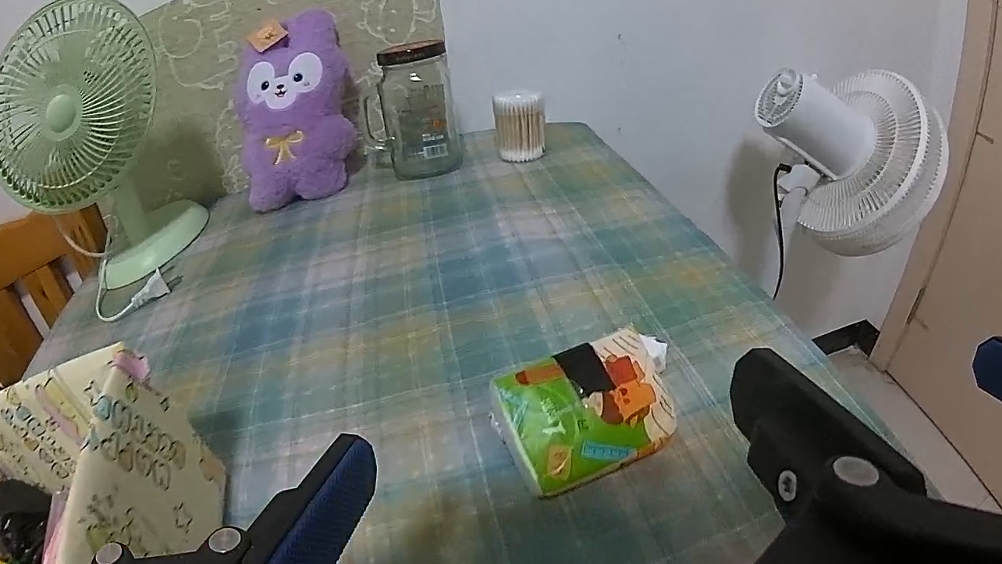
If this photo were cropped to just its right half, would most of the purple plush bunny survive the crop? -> No.
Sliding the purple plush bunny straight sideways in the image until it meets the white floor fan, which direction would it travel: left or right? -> Right.
